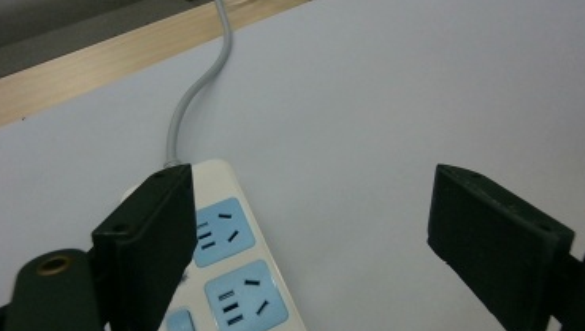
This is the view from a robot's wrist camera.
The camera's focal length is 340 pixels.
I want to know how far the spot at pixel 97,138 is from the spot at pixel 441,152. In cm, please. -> It comes to 27.3 centimeters.
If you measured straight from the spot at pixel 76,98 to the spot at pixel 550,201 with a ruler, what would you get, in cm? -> Looks like 38.8 centimeters.
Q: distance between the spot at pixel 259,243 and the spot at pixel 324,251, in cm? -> Close to 5.1 centimeters.
